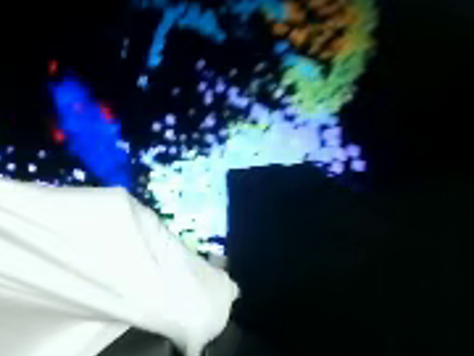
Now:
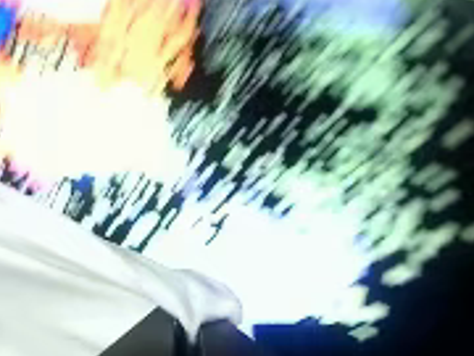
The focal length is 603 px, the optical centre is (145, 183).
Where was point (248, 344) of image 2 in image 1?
on the gripper
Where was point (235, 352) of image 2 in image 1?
on the gripper
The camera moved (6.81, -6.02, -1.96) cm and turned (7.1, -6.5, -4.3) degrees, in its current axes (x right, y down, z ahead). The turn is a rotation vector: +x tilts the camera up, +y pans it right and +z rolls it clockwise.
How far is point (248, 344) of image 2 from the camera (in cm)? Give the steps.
Match in image 1: it moves with the camera, so can't triangulate
Depth ~ 12.7 cm
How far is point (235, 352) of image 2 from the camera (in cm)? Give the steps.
Match in image 1: it moves with the camera, so can't triangulate
Depth ~ 12.3 cm
